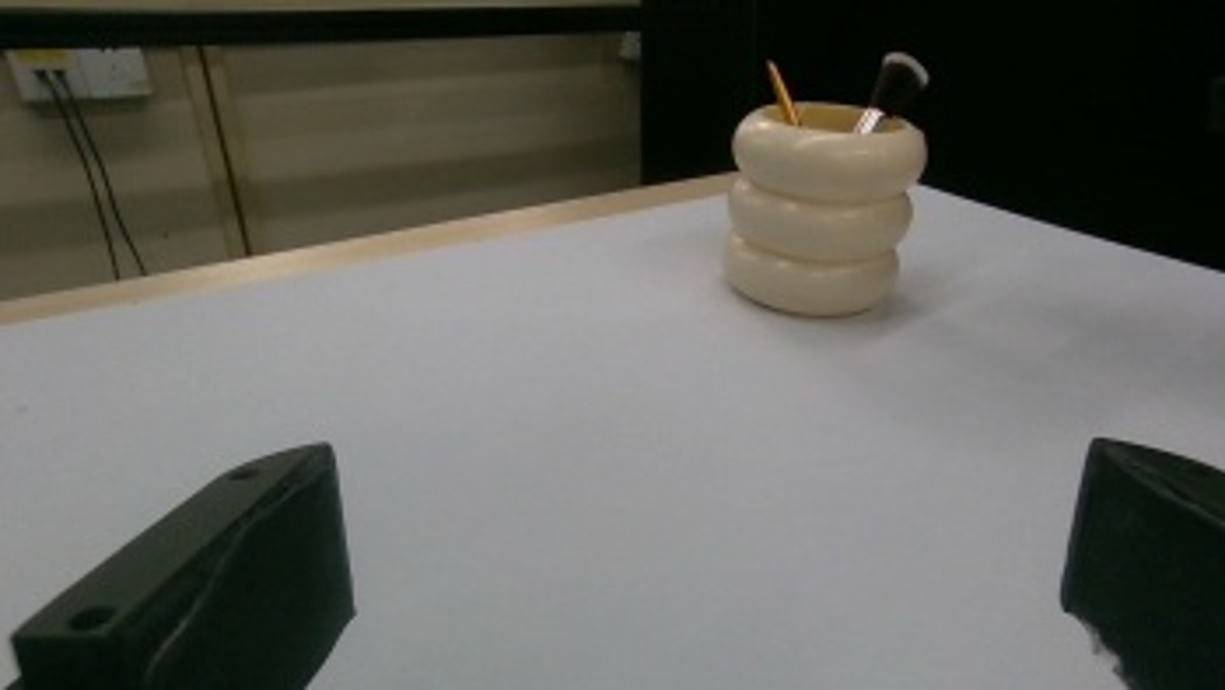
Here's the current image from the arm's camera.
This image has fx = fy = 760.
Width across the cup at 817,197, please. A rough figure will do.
Roughly 98 mm

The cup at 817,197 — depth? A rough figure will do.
Roughly 389 mm

